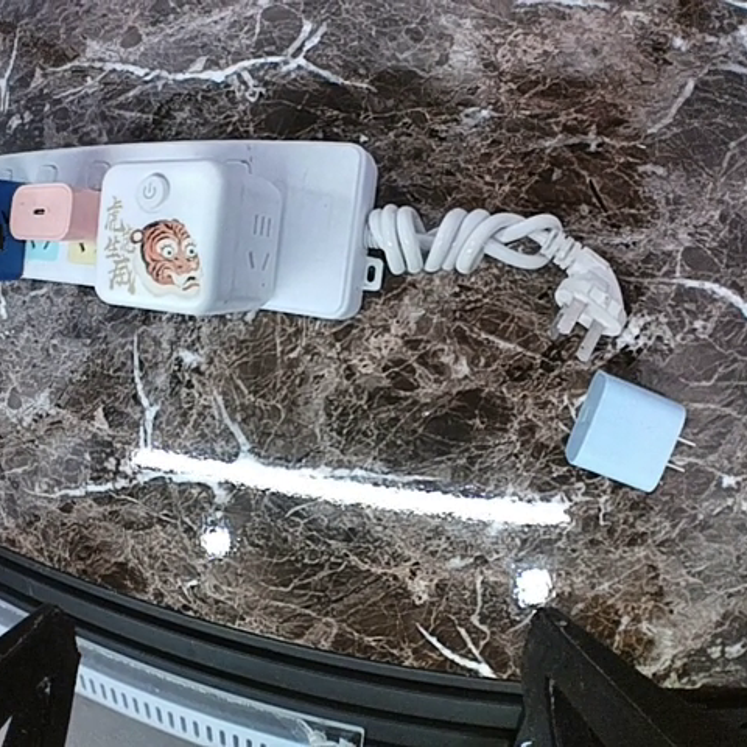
In this image, the depth of the pink plug @ (45, 210) is roughly 8.9 inches.
Checking the tiger @ (170, 257) against the small pale blue cube-shaped plug @ (627, 428), the one nearer my gripper is the tiger.
Horizontally, the pink plug @ (45, 210) is offset from the gripper to the left.
From the wrist cam's viewpoint, getting the tool on the pink plug @ (45, 210) means going up.
